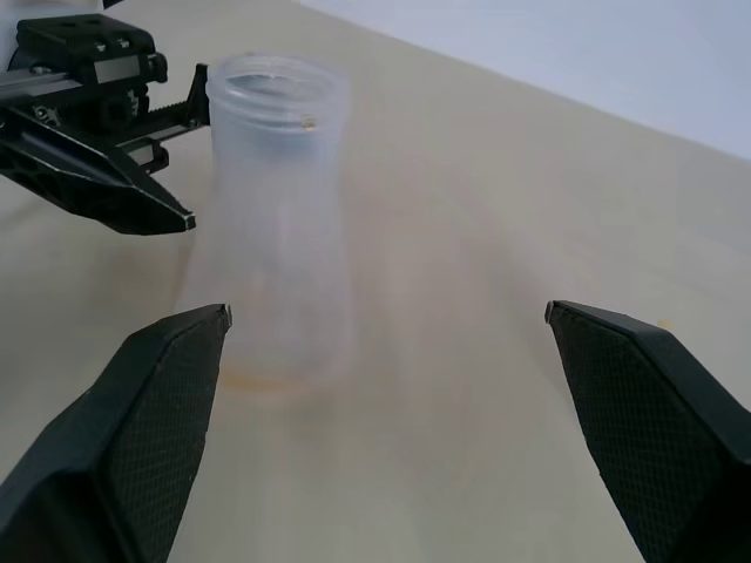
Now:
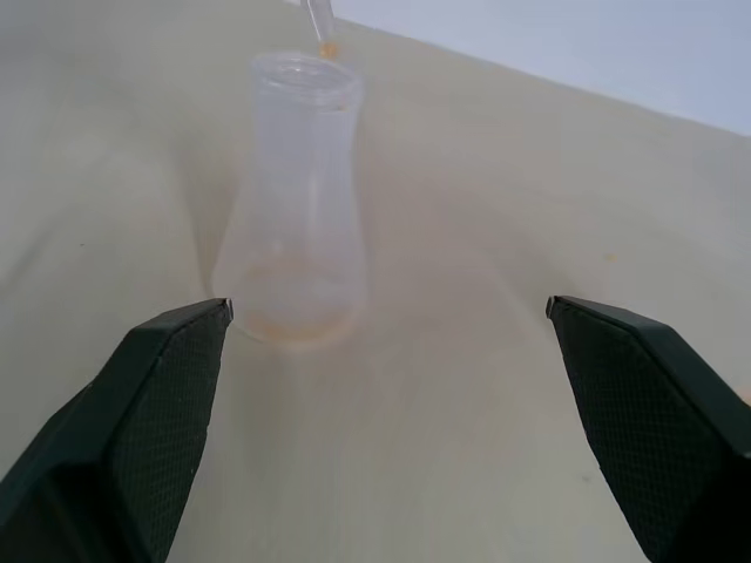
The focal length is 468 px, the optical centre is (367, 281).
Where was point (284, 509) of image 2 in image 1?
out of view
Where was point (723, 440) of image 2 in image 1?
on the gripper
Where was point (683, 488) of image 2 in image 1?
on the gripper
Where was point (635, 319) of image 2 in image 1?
on the gripper
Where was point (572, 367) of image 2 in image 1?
on the gripper
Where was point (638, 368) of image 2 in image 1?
on the gripper
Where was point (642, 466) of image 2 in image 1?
on the gripper
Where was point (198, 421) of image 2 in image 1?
on the gripper
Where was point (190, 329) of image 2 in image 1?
on the gripper
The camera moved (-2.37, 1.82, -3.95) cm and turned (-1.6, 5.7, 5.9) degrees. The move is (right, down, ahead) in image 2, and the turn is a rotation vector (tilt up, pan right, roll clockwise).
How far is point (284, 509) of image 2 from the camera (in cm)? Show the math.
Match in image 1: out of view, so can't triangulate
Estimated depth ≈ 16.0 cm
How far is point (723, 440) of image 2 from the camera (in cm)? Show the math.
Match in image 1: it moves with the camera, so can't triangulate
Estimated depth ≈ 5.6 cm
